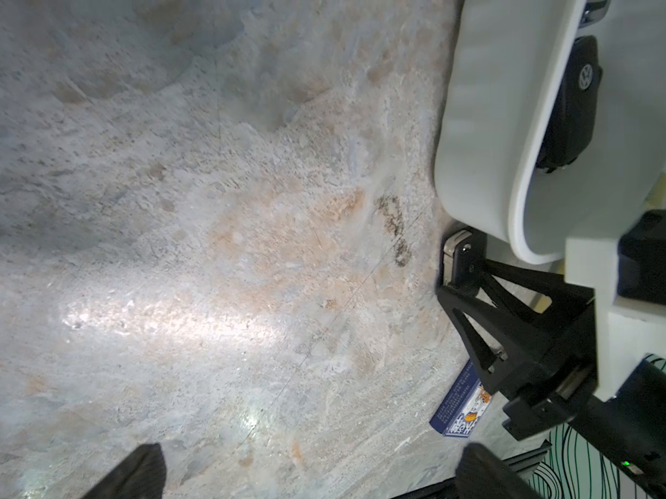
lateral offset of the white rounded plastic storage box near column 660, row 39 from the gripper fingers?
=> right by 0.222 m
Give the vertical distance between the gripper's pointing direction and the white rounded plastic storage box near column 660, row 39 in the hand-mounted camera view.
=> up by 0.127 m
Robot, how far forward along the tool axis is the white rounded plastic storage box near column 660, row 39 from your fingertips?
=> around 0.177 m
